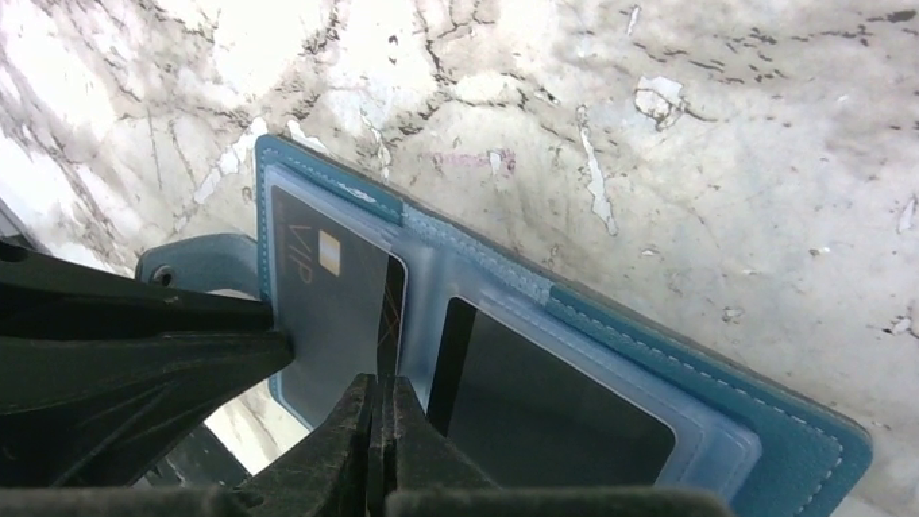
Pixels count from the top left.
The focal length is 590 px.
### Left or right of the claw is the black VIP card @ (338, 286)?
left

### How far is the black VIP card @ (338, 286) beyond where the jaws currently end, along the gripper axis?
~1.1in

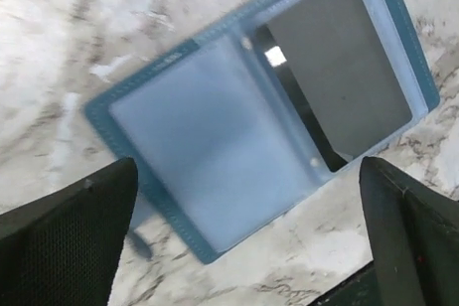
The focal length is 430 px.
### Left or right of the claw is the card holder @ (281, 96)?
right

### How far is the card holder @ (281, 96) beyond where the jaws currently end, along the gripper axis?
~2.2in

